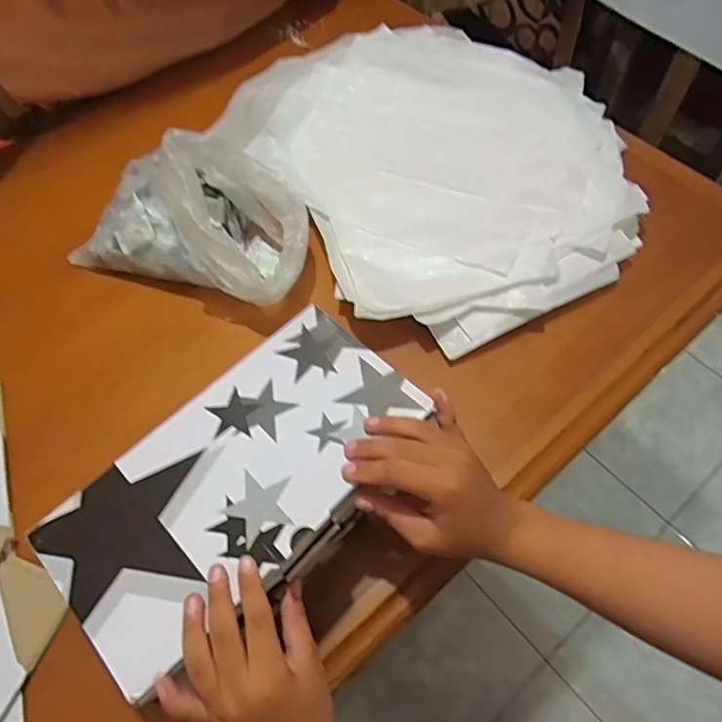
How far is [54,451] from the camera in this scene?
0.54 metres

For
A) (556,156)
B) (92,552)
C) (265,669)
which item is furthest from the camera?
(556,156)

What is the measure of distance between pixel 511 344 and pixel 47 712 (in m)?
0.51

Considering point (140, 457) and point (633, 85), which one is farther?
point (633, 85)

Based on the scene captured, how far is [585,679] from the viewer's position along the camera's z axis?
3.498ft

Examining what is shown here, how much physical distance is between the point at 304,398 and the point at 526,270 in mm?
265

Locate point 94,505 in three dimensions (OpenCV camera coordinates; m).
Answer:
(-0.196, 0.106, 0.408)

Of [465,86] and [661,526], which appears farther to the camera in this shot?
[661,526]

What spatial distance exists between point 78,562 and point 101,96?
707 millimetres

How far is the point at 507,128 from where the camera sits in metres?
0.68

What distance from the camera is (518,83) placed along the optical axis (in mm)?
729

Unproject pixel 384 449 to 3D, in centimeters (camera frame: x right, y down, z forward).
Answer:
(1.7, 6.2, 39.2)

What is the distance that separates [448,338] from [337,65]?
1.377 feet

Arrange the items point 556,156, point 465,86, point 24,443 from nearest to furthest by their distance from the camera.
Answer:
point 24,443 → point 556,156 → point 465,86

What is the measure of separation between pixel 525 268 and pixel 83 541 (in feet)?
1.48

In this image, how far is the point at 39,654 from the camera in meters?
0.45

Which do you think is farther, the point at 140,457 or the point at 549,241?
the point at 549,241

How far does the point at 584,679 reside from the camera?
3.497 feet

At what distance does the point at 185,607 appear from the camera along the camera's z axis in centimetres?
36.0

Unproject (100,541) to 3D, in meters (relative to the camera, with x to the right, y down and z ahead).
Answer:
(-0.185, 0.128, 0.395)

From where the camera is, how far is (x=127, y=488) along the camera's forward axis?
16.30 inches

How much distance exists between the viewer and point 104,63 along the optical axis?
77.2cm

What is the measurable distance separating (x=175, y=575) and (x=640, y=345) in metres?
0.49
